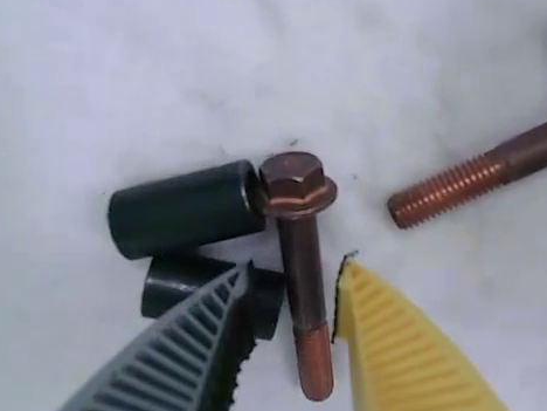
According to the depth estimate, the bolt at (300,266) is 13 centimeters from the camera.
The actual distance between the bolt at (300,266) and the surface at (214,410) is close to 5 centimeters.
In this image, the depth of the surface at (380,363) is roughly 10 centimeters.
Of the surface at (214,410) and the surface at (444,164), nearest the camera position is the surface at (214,410).
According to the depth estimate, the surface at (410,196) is 13 centimeters from the camera.
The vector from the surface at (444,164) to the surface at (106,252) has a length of 10 centimeters.
